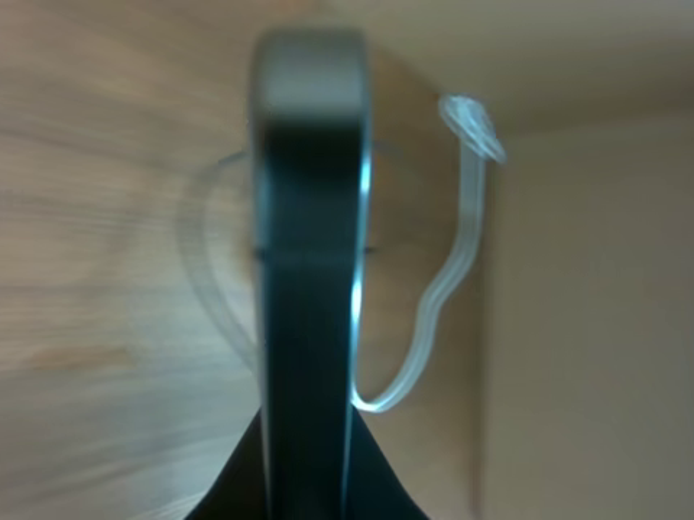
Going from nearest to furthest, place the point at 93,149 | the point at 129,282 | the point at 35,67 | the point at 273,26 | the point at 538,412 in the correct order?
the point at 35,67
the point at 93,149
the point at 129,282
the point at 273,26
the point at 538,412

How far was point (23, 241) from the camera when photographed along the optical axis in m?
0.29

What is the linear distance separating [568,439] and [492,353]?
19.7 cm

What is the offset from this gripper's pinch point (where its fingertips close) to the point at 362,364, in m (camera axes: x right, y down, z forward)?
(0.027, 0.100, 0.509)

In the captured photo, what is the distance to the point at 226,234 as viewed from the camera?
1.405 ft

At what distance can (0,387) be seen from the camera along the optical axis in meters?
0.28

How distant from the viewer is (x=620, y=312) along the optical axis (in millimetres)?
838

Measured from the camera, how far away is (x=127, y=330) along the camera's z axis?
0.35m

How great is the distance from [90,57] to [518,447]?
93.2cm

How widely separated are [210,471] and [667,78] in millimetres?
798

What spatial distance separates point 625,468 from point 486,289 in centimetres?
37.3

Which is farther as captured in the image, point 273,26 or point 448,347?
point 448,347

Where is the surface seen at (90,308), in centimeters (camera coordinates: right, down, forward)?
(-18.9, 3.6, 33.0)

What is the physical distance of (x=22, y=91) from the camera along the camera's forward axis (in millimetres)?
292

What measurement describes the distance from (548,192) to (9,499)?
3.038 ft

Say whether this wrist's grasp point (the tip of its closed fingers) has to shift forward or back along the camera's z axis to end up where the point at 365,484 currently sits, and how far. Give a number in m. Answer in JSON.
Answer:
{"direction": "back", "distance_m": 0.033}

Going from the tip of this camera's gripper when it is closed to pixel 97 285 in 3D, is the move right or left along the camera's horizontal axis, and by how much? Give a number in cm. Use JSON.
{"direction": "left", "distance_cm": 17.7}

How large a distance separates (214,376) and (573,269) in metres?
0.71

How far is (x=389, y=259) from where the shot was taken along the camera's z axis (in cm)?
65.0

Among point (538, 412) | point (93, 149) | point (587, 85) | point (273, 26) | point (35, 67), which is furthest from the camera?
point (538, 412)

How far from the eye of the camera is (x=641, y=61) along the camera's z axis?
66.2cm

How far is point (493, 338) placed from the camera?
0.96 meters

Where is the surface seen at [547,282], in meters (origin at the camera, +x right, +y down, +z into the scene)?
(0.376, 0.042, 0.913)

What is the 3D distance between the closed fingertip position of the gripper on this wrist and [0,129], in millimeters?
308

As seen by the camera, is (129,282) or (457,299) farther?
(457,299)

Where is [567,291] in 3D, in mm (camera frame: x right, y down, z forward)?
(403, 57, 891)

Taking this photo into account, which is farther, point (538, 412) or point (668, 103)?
point (538, 412)
